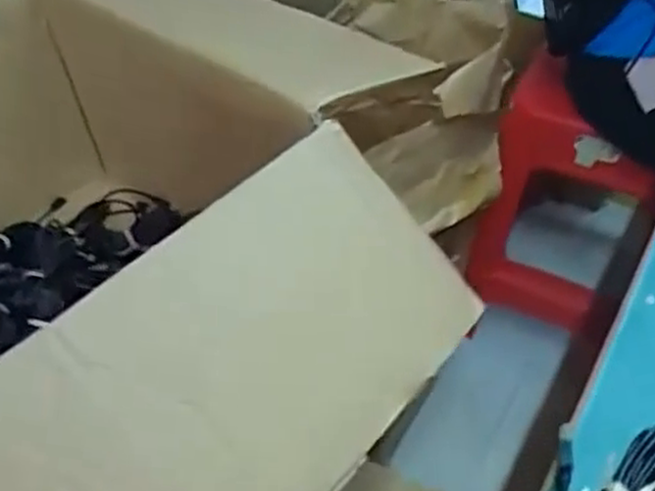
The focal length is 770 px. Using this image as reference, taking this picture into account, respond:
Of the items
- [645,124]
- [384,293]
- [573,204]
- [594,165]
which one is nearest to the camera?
[384,293]

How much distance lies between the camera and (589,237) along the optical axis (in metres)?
1.607

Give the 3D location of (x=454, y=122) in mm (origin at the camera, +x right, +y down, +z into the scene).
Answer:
(143, -138, 855)

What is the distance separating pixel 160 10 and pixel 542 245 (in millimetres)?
1026

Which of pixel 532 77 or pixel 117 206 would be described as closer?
pixel 117 206

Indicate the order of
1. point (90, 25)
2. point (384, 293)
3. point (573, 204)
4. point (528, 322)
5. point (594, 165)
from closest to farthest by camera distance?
point (384, 293) < point (90, 25) < point (594, 165) < point (528, 322) < point (573, 204)

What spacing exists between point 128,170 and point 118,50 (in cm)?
18.0

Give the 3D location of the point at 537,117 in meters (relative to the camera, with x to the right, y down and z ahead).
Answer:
(0.299, -0.182, 1.067)

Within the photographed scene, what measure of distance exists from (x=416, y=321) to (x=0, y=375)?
25.8 cm

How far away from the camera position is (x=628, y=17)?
36.28 inches

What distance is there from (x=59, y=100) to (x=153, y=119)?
0.133 m

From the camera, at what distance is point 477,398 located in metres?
1.326

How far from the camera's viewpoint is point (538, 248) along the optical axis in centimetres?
165.8

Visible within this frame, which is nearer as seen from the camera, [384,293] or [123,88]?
[384,293]

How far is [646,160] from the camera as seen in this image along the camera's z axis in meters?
1.012

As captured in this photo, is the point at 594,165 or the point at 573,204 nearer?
the point at 594,165

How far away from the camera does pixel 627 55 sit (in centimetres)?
96.6

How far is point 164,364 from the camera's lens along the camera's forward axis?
1.555ft

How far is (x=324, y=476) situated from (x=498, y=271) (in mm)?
818

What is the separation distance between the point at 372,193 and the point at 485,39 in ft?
1.714

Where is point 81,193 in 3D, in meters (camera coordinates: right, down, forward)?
(-0.309, -0.067, 1.008)

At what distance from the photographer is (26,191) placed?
103.7 centimetres

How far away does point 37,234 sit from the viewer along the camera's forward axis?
780 mm
